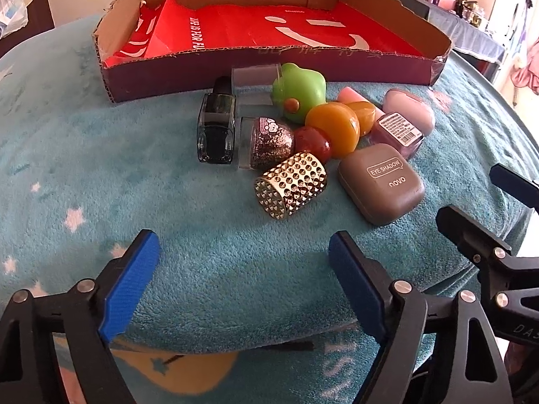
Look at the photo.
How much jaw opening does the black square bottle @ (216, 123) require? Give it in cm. 1.9 centimetres
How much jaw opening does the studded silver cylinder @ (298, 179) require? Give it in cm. 2.3 centimetres
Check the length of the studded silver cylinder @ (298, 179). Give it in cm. 3.7 centimetres
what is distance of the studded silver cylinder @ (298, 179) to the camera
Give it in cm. 11.7 centimetres
